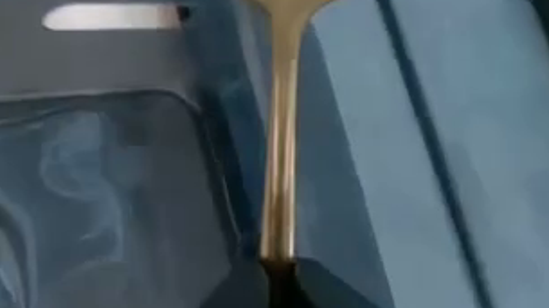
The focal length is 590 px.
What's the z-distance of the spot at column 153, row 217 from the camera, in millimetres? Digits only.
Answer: 262
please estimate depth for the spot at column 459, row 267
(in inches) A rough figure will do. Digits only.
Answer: 67
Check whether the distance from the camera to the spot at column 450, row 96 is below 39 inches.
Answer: no
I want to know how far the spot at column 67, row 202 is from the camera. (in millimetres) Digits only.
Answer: 240
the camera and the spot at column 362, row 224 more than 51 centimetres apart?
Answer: no
